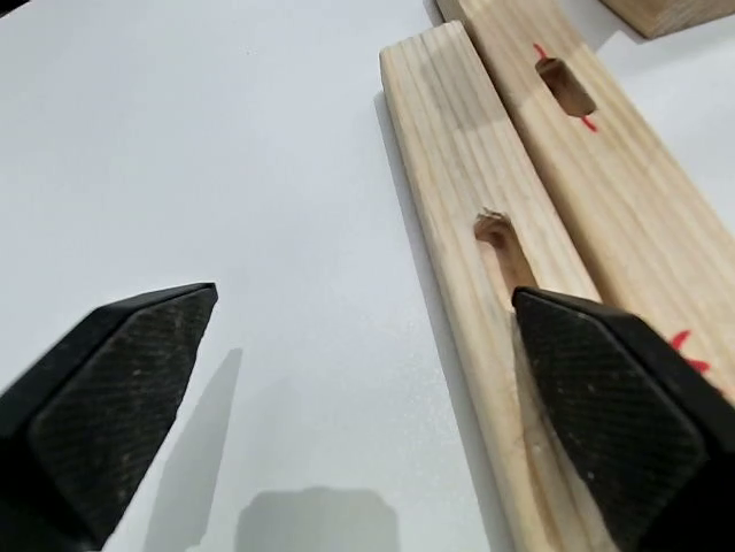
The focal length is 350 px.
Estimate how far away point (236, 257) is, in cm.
14.1
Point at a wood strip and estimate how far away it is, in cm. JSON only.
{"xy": [655, 246], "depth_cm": 9.9}
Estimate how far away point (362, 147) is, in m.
0.156
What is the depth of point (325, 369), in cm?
11.6
